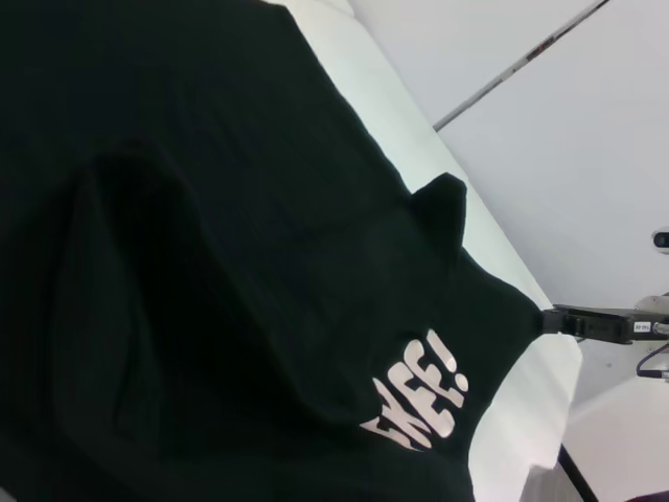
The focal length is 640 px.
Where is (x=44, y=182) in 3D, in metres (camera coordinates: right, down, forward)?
(-0.127, -0.032, 0.288)

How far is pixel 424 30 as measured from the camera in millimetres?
936

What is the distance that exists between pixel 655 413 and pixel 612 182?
0.407m

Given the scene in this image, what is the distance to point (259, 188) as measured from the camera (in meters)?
0.428

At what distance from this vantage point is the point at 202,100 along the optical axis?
1.395 feet

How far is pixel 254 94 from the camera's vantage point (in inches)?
18.93

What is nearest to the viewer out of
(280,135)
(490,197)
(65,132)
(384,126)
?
(65,132)

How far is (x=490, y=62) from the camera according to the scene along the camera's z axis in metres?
0.910

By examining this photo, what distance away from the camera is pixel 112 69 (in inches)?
14.59

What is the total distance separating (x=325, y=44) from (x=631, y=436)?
79.6cm

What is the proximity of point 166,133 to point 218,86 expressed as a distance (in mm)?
83

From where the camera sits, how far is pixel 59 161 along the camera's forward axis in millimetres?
300

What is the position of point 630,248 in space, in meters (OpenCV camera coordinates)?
(0.419, -0.008, 0.888)

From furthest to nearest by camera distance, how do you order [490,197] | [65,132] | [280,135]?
[490,197] > [280,135] > [65,132]

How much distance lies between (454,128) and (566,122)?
0.504 feet

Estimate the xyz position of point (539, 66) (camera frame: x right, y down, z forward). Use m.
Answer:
(0.293, -0.259, 0.887)

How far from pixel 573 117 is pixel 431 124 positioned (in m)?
0.195

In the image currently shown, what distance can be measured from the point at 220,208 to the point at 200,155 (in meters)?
0.040

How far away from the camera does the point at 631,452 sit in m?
1.052

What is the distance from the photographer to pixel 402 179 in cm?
67.4

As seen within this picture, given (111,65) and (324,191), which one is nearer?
(111,65)

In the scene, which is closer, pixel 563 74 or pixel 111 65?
pixel 111 65
